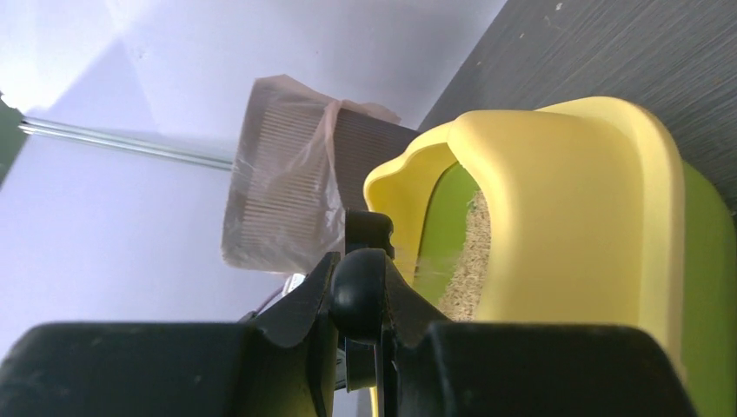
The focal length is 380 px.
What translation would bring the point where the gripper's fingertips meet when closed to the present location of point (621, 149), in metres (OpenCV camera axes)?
(0.110, -0.044, 0.006)

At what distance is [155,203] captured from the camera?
1006 mm

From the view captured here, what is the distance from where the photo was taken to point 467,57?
1.943ft

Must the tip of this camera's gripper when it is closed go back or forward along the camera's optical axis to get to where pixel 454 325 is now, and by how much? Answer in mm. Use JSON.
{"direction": "back", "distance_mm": 115}

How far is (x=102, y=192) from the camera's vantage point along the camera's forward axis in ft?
3.24

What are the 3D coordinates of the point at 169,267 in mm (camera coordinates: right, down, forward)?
(-498, 137, 955)

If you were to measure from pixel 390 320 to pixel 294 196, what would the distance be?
358 millimetres

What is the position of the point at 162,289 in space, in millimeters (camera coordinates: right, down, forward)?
(-504, 191, 932)

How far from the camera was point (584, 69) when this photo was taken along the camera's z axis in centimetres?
32.9

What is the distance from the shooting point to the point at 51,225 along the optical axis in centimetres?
93.1

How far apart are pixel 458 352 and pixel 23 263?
1.19 metres

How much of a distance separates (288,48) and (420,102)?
0.28 meters

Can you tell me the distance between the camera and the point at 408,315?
8.2 centimetres

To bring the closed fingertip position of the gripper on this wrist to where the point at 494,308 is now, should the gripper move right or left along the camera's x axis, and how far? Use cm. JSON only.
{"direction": "right", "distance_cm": 5.4}

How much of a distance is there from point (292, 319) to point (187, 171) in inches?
43.38

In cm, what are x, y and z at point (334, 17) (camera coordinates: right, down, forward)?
(-4.7, -31.1, 59.4)

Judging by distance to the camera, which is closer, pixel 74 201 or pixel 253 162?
pixel 253 162

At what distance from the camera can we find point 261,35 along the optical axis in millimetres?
646

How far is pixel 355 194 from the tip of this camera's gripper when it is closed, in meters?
0.30

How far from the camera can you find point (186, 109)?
878 mm

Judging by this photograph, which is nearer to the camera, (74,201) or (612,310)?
(612,310)

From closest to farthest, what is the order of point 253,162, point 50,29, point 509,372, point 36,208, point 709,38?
point 509,372 < point 709,38 < point 253,162 < point 50,29 < point 36,208

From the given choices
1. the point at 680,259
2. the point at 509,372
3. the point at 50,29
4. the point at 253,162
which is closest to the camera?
the point at 509,372

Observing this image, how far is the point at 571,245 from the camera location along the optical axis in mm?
141

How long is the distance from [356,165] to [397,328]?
38.4cm

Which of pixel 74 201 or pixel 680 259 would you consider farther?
pixel 74 201
